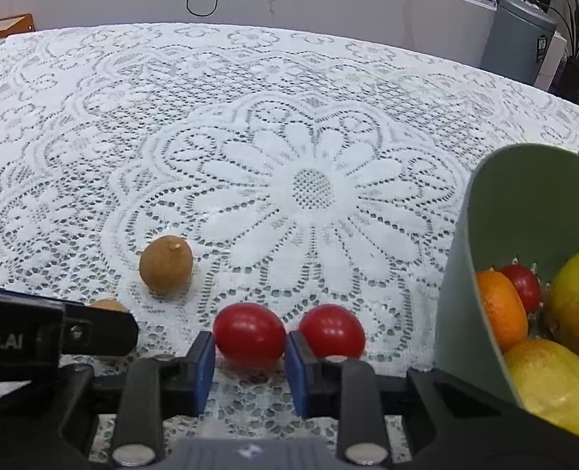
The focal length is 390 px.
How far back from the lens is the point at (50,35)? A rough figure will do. 43 cm.
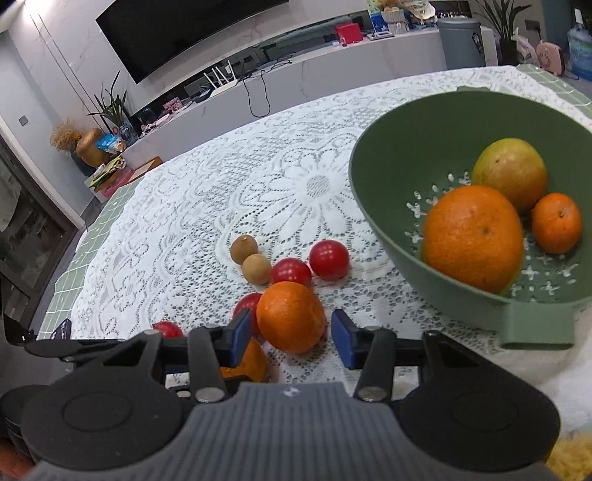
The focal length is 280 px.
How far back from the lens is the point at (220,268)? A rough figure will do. 28 cm.
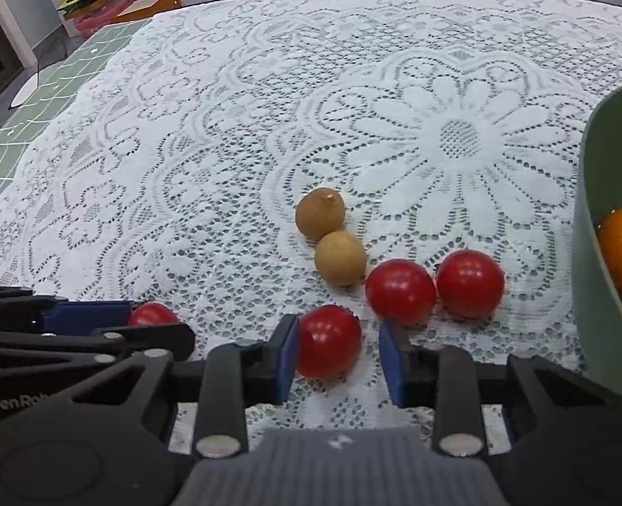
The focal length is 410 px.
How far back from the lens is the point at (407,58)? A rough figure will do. 32 cm.
